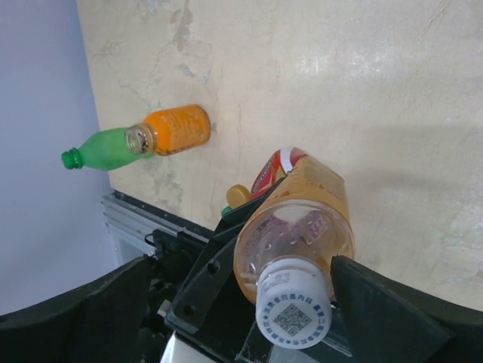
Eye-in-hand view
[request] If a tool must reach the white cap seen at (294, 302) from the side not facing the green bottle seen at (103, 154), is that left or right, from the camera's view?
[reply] Right.
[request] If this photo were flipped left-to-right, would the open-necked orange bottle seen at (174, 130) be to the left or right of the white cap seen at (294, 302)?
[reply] Right.
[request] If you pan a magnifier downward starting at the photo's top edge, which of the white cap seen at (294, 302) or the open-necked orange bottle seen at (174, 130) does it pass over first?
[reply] The open-necked orange bottle.
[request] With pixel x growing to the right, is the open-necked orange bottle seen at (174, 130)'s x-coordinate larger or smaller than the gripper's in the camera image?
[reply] Smaller.
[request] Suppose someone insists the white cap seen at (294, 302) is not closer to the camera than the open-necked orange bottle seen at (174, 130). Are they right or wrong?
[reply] Wrong.
